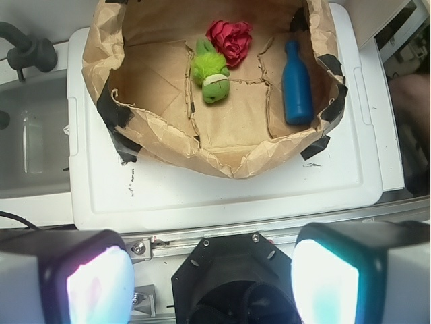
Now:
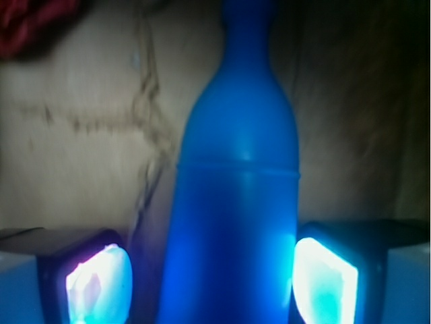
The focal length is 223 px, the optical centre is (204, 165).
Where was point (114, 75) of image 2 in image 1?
[255, 71]
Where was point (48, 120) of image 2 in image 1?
[240, 82]
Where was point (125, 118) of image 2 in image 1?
[259, 80]
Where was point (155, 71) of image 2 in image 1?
[265, 68]
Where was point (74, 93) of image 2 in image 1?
[246, 76]
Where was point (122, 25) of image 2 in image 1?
[255, 58]
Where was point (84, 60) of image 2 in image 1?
[247, 68]
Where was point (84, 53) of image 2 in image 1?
[247, 66]
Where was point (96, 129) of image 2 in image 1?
[252, 84]
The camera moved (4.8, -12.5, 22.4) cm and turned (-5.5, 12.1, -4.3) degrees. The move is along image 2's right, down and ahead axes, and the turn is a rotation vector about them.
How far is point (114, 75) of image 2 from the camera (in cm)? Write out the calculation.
Match in image 1: (255, 71)
Lens distortion: small
Corrected for the turn = (255, 71) rotated by (5.5, -12.1, 4.3) degrees = (216, 50)
Shift in x = 216 − 114 = 102 px
Pixels from centre = 216 − 204 = 12 px
Depth = (focal length × move right − pixels from centre × move ahead) / shift = (223 × 4.8 − 12 × 22.4) / 102 = (1070.4 − 268.8) / 102 = 801.6 / 102 = 7.9 cm
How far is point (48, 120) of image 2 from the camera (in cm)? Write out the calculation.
Match in image 1: (240, 82)
Lens distortion: too large to triangulate
Estimated depth ≈ 7.1 cm
